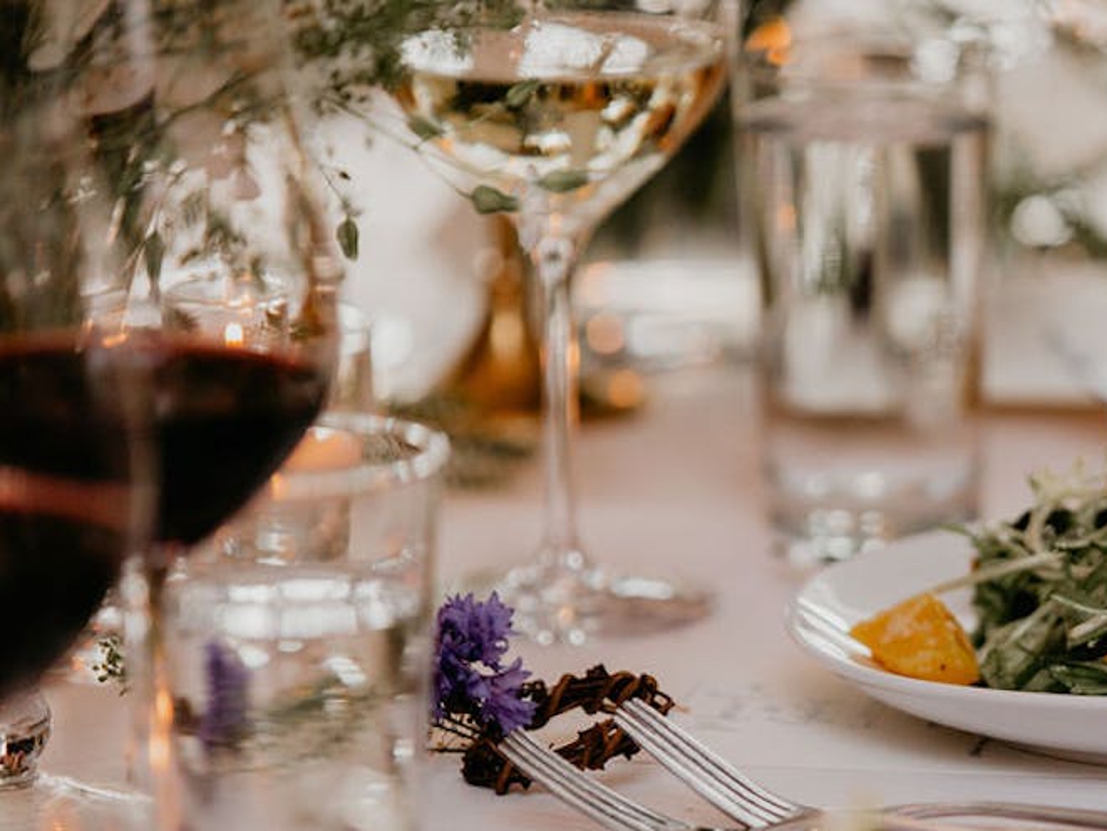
**Question:** Quick one: depth of the spot at pixel (1050, 763), in cm? Tell me briefly.
**Answer:** The depth of the spot at pixel (1050, 763) is 110.0 cm.

**Question:** Quick one: depth of the drinking glass of water located at (310, 647), in cm? Tell me briefly.
**Answer:** The depth of the drinking glass of water located at (310, 647) is 90.3 cm.

**Question:** Quick one: depth of the water glass located at (865, 278), in cm? Tell me briefly.
**Answer:** The depth of the water glass located at (865, 278) is 136.1 cm.

**Question:** Quick one: depth of the spot at pixel (298, 605), in cm? Tell me briefly.
**Answer:** The depth of the spot at pixel (298, 605) is 90.5 cm.

**Question:** Quick one: depth of the spot at pixel (456, 144), in cm? Tell me briefly.
**Answer:** The depth of the spot at pixel (456, 144) is 120.2 cm.

